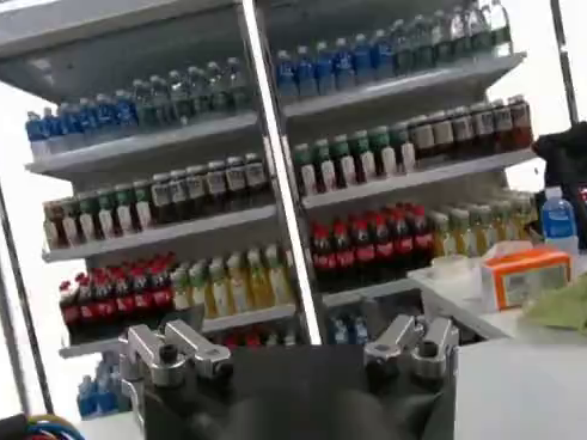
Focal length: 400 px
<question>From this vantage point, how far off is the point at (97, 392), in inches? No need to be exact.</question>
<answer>55 inches.</answer>
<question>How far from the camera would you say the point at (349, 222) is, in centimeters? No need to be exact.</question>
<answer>148 centimeters.</answer>
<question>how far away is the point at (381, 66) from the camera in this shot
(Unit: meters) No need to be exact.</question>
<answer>1.48 meters.</answer>
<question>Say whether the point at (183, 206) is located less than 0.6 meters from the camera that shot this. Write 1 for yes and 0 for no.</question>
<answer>0</answer>
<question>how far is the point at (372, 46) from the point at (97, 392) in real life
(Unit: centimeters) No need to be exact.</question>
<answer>163 centimeters.</answer>
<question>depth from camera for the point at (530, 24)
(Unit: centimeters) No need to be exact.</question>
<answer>188 centimeters.</answer>
